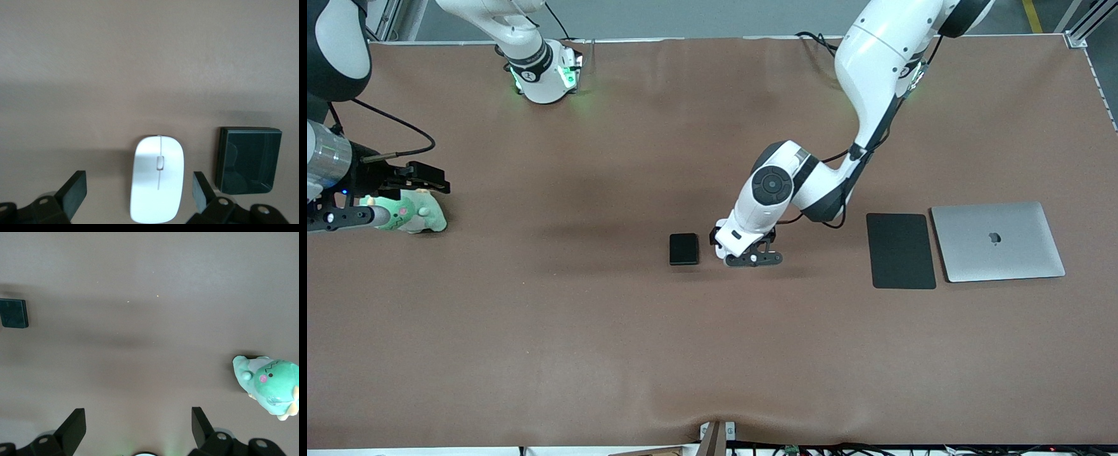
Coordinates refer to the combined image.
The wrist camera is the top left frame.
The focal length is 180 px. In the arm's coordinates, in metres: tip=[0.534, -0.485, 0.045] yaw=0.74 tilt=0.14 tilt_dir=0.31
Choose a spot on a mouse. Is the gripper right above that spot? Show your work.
Mouse: at (157, 184)
Where the gripper would land: (137, 170)
Error right in the picture ≈ 0.021 m
Error up in the picture ≈ -0.017 m
Picture right, in the arm's axes = (cos(yaw), sin(yaw)) = (cos(0.74), sin(0.74)) = (0.738, 0.674)
Picture up, in the arm's axes = (-sin(yaw), cos(yaw)) = (-0.674, 0.738)
Move = error right × picture right + error up × picture up = 0.021 × (0.738, 0.674) + (-0.017) × (-0.674, 0.738) = (0.027, 0.002) m
New position = tip + move = (0.534, -0.485) + (0.027, 0.002) = (0.561, -0.483) m
Length of the move = √(0.027² + 0.002²) = 0.027 m
Lined up (within 0.02 m)? 0.027 ≥ 0.02, so no
